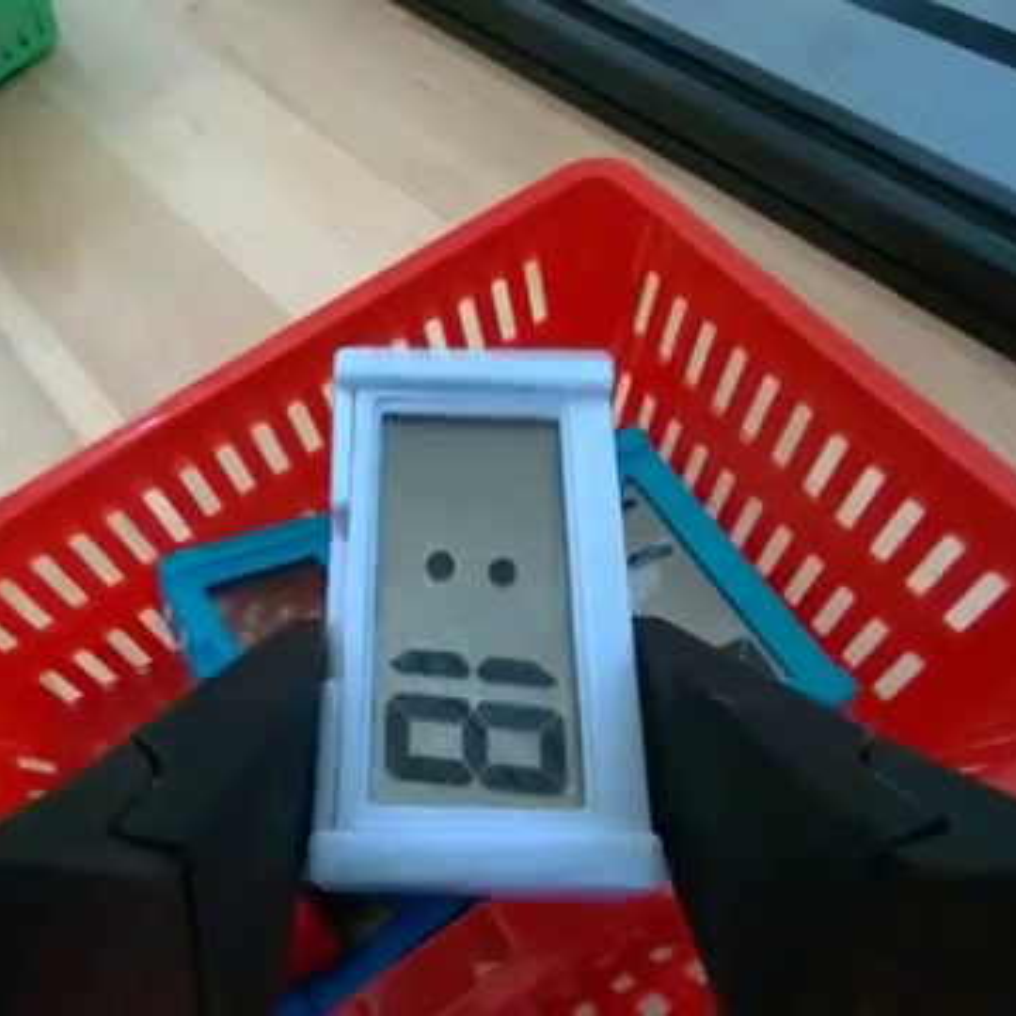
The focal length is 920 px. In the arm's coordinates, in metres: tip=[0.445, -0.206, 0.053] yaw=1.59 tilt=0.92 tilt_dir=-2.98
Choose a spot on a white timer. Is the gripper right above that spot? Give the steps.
White timer: pixel (475, 636)
Spot straight below the gripper: (485, 658)
Error right in the picture ≈ 0.000 m
Error up in the picture ≈ 0.000 m
Picture right, in the arm's axes = (cos(yaw), sin(yaw)) = (cos(1.59), sin(1.59)) = (-0.019, 1.000)
Picture up, in the arm's axes = (-sin(yaw), cos(yaw)) = (-1.000, -0.019)
Move = error right × picture right + error up × picture up = 0.000 × (-0.019, 1.000) + 0.000 × (-1.000, -0.019) = (0.000, 0.000) m
Goal = tip + move = (0.445, -0.206) + (0.000, 0.000) = (0.445, -0.206) m
Distance to move = √(0.000² + 0.000²) = 0.000 m
Lined up (within 0.02 m)? 0.000 < 0.02, so yes
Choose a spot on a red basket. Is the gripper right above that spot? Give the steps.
Red basket: pixel (825, 611)
Spot straight below the gripper: (485, 658)
Error right in the picture ≈ 0.054 m
Error up in the picture ≈ 0.025 m
Picture right, in the arm's axes = (cos(yaw), sin(yaw)) = (cos(1.59), sin(1.59)) = (-0.019, 1.000)
Picture up, in the arm's axes = (-sin(yaw), cos(yaw)) = (-1.000, -0.019)
Move = error right × picture right + error up × picture up = 0.054 × (-0.019, 1.000) + 0.025 × (-1.000, -0.019) = (-0.026, 0.054) m
Goal = tip + move = (0.445, -0.206) + (-0.026, 0.054) = (0.419, -0.152) m
Distance to move = √((-0.026)² + 0.054²) = 0.060 m
Lined up (within 0.02 m)? 0.060 ≥ 0.02, so no
